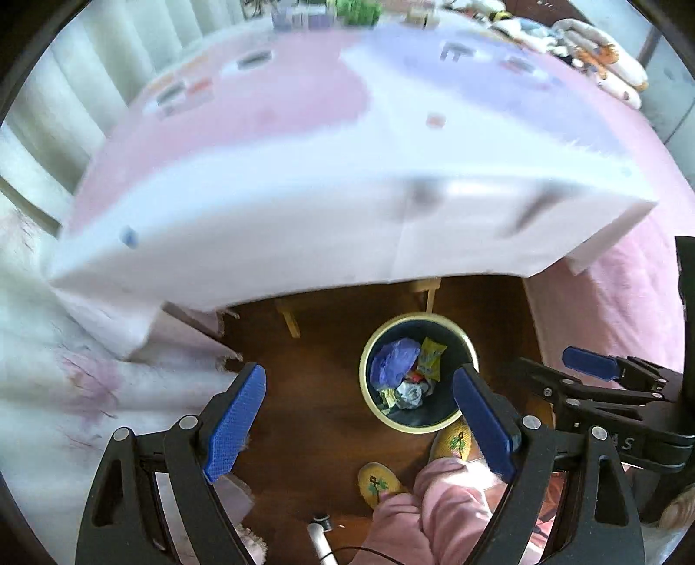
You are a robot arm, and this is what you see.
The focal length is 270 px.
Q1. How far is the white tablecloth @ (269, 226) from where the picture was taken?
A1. Approximately 18.6 cm.

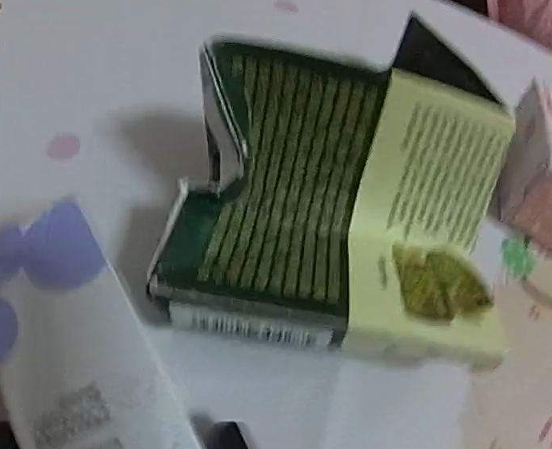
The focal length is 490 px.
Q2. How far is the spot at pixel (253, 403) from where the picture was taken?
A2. Approximately 11.9 cm.

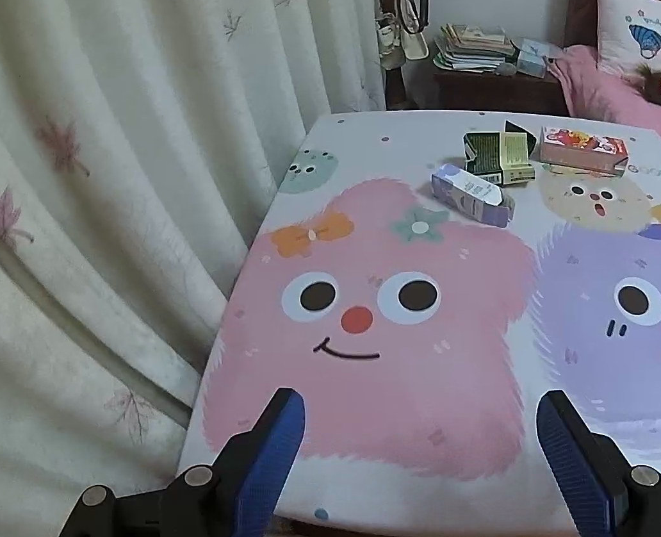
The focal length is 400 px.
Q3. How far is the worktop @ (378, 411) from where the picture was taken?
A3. Approximately 37.8 cm.

